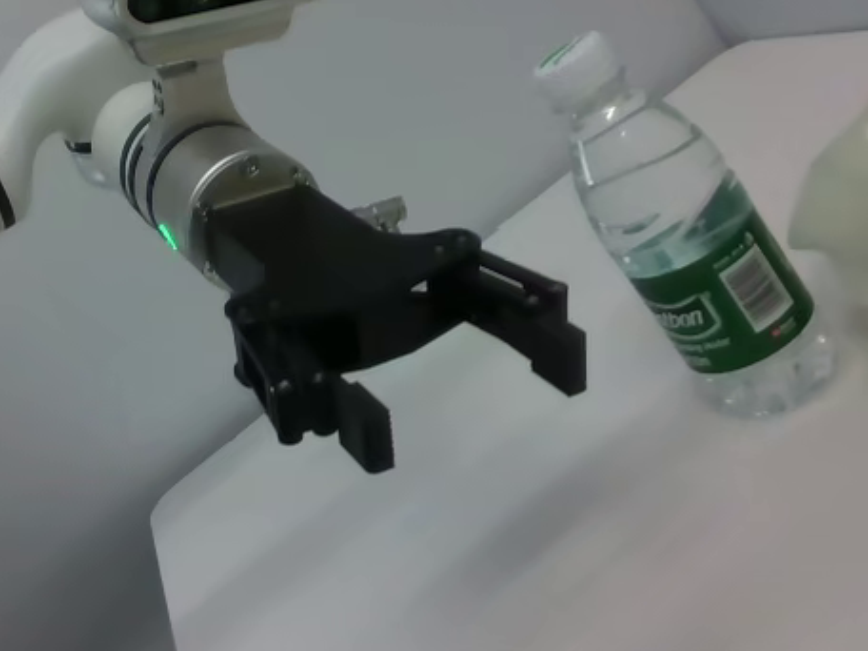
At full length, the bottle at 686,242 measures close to 178 millimeters.
